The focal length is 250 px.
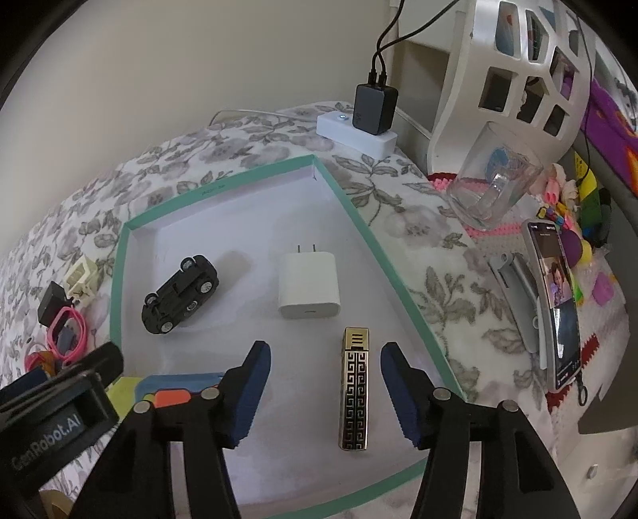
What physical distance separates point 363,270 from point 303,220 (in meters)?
0.08

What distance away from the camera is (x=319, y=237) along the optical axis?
22.2cm

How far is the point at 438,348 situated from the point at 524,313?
0.13 m

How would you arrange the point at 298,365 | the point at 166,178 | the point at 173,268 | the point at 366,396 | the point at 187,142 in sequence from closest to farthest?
the point at 366,396
the point at 298,365
the point at 173,268
the point at 166,178
the point at 187,142

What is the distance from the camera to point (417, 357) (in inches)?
6.57

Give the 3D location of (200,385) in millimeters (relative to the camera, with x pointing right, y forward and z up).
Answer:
(-79, 134, -67)

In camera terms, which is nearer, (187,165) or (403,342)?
(403,342)

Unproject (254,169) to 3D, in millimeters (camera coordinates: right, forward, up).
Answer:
(-73, 232, 118)

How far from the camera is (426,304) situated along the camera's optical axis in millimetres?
191

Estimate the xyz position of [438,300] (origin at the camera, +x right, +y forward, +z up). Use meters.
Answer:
(0.098, 0.193, -0.016)

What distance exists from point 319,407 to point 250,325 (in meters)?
0.08

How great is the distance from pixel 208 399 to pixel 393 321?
14.6cm

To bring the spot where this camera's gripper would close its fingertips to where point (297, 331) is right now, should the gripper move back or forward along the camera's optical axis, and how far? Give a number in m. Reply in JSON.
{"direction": "forward", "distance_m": 0.049}

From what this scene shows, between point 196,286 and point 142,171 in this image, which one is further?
point 142,171

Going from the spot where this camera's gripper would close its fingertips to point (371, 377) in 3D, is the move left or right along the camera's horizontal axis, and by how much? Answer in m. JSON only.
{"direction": "right", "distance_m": 0.033}

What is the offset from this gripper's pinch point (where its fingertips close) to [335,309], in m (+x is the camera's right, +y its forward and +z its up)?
(0.008, 0.041, 0.017)

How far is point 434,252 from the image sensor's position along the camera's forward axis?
0.716 feet

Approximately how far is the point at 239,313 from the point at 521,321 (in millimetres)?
259

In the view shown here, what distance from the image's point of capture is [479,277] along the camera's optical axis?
205 mm

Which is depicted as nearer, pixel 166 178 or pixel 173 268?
pixel 173 268

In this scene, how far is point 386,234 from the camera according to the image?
0.745 feet

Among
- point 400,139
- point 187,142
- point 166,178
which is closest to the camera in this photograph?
point 166,178

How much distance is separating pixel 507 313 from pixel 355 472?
19.2 cm

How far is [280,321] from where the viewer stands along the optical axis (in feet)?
0.60

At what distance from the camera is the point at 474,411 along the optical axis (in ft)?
0.21

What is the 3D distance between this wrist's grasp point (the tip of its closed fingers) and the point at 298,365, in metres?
0.05

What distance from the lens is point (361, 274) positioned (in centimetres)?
20.2
